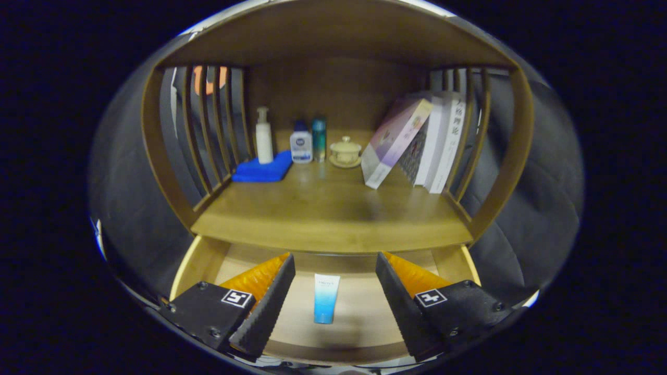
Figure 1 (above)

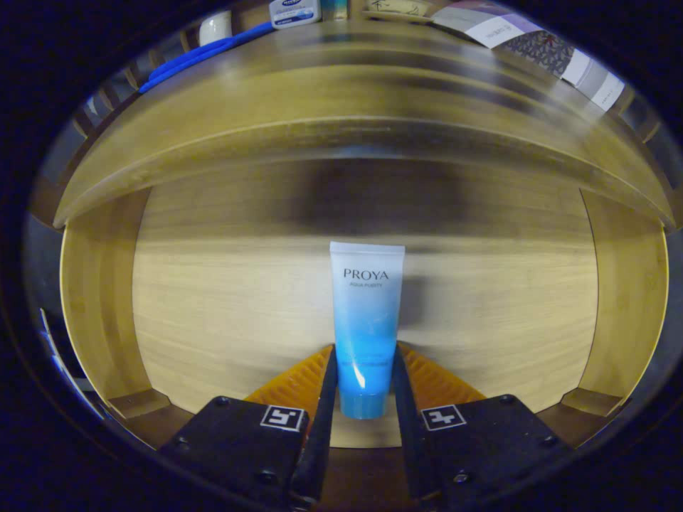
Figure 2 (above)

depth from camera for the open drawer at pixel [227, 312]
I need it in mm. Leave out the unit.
142
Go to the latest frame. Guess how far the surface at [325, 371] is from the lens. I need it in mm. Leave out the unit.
101
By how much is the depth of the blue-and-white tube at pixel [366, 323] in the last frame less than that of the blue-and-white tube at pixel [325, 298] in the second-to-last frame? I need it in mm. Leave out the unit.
124
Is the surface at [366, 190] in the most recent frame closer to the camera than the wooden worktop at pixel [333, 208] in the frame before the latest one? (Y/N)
Y.
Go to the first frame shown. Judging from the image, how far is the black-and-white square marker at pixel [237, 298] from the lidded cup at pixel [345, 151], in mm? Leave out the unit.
390
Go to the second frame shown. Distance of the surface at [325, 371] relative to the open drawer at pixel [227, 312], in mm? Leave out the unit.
85
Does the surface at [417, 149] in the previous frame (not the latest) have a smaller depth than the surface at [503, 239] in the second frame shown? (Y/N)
N.
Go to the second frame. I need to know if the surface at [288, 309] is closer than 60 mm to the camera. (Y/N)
N.
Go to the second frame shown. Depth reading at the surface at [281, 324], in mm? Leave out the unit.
138
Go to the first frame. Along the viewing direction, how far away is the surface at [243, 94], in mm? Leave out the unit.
332
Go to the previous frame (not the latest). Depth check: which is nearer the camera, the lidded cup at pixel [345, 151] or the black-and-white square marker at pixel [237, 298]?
black-and-white square marker
